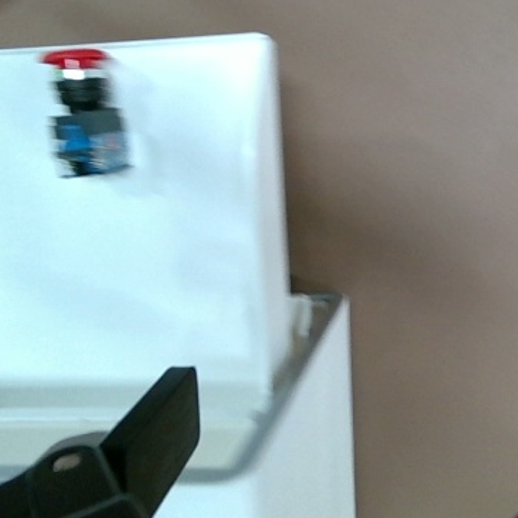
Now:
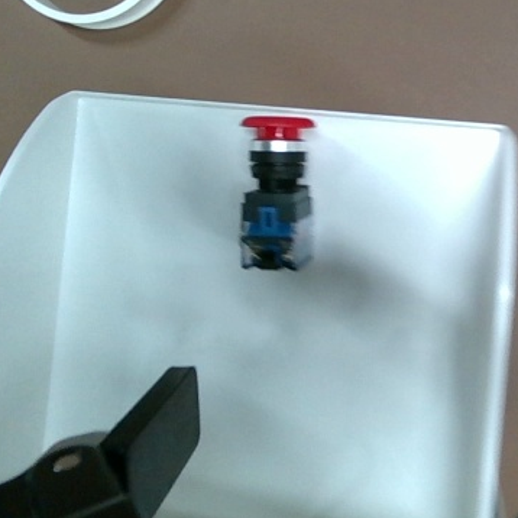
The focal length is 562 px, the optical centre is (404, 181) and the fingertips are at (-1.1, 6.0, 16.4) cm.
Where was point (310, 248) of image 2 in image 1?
[126, 158]
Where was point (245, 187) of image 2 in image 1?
[56, 113]
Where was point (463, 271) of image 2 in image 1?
[247, 160]
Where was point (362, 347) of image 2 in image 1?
[183, 234]
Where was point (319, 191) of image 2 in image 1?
[130, 112]
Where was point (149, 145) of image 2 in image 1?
out of view
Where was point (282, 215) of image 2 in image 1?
[86, 130]
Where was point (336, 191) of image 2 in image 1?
[145, 110]
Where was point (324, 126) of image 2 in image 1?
[120, 55]
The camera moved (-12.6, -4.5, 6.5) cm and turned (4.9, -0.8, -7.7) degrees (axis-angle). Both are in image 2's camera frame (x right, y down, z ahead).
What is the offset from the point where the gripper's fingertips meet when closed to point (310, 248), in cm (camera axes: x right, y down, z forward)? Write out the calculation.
Match in image 1: (126, 158)
Lens distortion: small
Corrected for the turn = (126, 158) rotated by (-4.9, 0.8, 7.7) degrees = (139, 170)
Parallax in x = 139 - 310 = -171 px
Pixels from centre = 139 - 404 = -265 px
Depth = (focal length * move right - pixels from centre * move ahead) / parallax = (562 * (-12.6) - (-265) * 6.5) / (-171) = (-7081.2 - (-1722.5)) / (-171) = -5358.7 / (-171) = 31.3 cm
Right of the camera = (x - centre x) * depth / focal length = (310 - 404) * 31.3 / 562 = -5.2 cm
Down from the camera = (y - centre y) * depth / focal length = (248 - 181) * 31.3 / 562 = 3.7 cm
Offset = (right, down, depth) - fingertips = (-5.2, 3.7, 31.3) - (-1.1, 6.0, 16.4) = (-4.1, -2.3, 14.9) cm
Would closing now pinch that exact spot? no
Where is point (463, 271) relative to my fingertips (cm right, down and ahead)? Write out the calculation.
Match in image 1: (247, 160)
Lens distortion: small
Corrected for the turn = (247, 160) rotated by (-4.9, 0.8, 7.7) degrees = (257, 188)
Parallax in x = 257 - 463 = -206 px
Pixels from centre = 257 - 404 = -147 px
Depth = (focal length * move right - pixels from centre * move ahead) / parallax = (562 * (-12.6) - (-147) * 6.5) / (-206) = (-7081.2 - (-955.5)) / (-206) = -6125.7 / (-206) = 29.7 cm
Right of the camera = (x - centre x) * depth / focal length = (463 - 404) * 29.7 / 562 = 3.1 cm
Down from the camera = (y - centre y) * depth / focal length = (271 - 181) * 29.7 / 562 = 4.8 cm
Offset = (right, down, depth) - fingertips = (3.1, 4.8, 29.7) - (-1.1, 6.0, 16.4) = (4.2, -1.2, 13.3) cm
Would closing now pinch that exact spot? no
